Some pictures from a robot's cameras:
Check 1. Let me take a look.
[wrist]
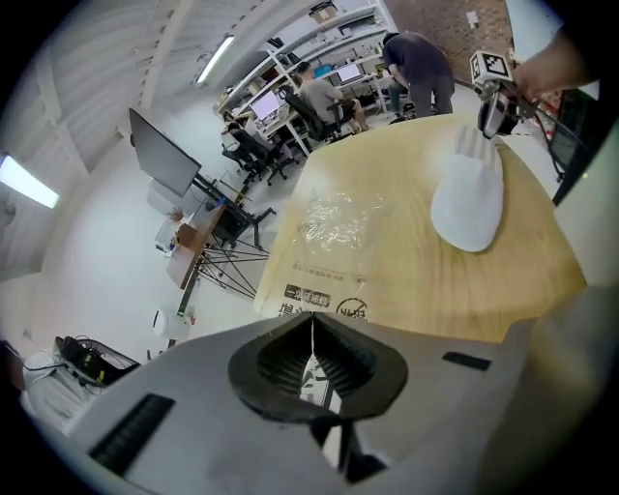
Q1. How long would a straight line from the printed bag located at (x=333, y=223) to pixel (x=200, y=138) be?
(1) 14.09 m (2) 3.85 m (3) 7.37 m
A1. 2

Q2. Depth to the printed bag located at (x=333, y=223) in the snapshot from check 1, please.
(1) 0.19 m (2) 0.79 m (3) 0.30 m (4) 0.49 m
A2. 3

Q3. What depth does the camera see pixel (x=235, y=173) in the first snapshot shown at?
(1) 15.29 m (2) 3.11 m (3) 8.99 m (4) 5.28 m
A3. 2

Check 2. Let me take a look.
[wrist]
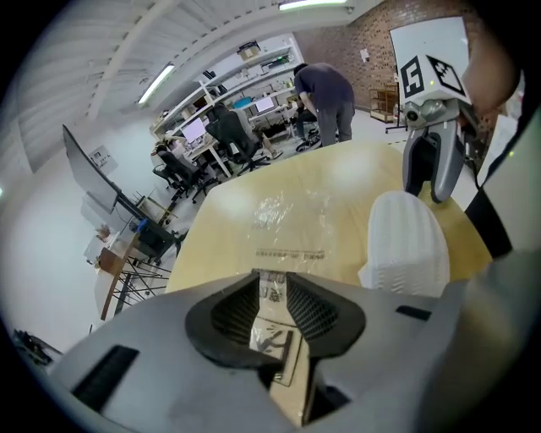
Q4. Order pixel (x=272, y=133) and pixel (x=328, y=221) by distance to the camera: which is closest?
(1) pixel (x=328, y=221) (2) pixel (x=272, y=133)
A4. 1

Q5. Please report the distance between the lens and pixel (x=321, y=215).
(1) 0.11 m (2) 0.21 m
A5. 2

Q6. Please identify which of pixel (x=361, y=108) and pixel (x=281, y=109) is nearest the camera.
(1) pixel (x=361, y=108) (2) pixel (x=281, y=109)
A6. 2

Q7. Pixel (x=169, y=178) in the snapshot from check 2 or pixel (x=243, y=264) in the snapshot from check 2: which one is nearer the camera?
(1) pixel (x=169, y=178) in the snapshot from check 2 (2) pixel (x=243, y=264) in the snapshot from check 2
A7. 2

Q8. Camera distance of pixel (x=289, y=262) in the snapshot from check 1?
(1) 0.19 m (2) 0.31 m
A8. 2

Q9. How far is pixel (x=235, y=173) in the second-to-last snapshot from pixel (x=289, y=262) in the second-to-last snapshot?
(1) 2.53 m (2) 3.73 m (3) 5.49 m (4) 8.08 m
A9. 2

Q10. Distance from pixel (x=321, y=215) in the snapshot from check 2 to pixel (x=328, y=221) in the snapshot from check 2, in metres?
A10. 0.02 m

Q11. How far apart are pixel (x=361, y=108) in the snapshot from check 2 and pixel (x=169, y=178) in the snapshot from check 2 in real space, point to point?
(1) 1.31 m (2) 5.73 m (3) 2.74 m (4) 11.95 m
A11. 2

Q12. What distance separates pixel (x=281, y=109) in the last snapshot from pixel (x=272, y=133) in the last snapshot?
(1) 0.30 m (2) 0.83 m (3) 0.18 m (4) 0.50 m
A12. 2

